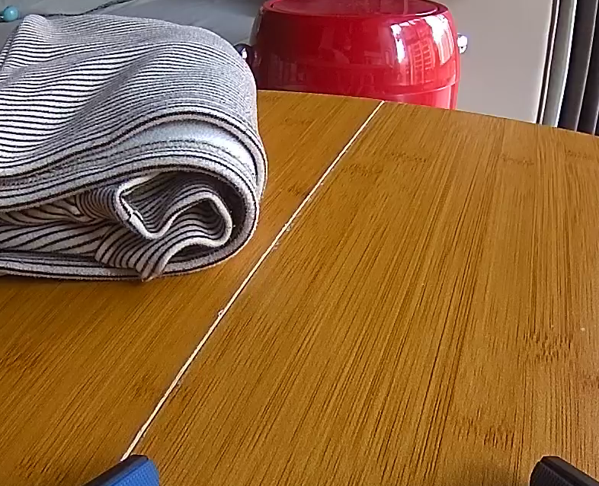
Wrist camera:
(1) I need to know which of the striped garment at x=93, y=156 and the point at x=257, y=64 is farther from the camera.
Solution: point at x=257, y=64
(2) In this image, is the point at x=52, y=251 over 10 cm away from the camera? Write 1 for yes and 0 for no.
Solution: 1
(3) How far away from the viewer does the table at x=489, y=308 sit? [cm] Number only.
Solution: 20.7
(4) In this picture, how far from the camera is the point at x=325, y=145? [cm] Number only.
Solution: 34.1
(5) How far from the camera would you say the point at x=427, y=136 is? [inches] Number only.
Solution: 13.7
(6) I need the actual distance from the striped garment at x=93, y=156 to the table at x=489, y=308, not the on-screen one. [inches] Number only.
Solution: 6.6
